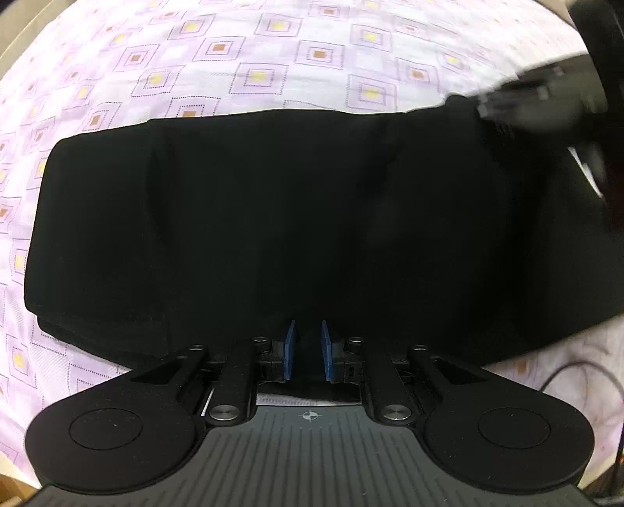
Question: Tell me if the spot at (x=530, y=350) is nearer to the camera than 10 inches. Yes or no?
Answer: yes

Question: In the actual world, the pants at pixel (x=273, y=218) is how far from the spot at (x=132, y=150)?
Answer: around 4.1 inches

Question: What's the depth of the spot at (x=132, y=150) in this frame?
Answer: around 5.6 inches

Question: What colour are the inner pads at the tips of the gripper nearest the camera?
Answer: The pads at the gripper's tips are blue.

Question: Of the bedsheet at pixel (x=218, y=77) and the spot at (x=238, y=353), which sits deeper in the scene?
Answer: the bedsheet at pixel (x=218, y=77)

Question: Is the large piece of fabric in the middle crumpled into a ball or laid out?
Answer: Laid out fairly flat

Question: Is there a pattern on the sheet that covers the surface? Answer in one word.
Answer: Yes

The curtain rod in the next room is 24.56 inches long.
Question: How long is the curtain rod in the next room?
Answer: 24.56 inches

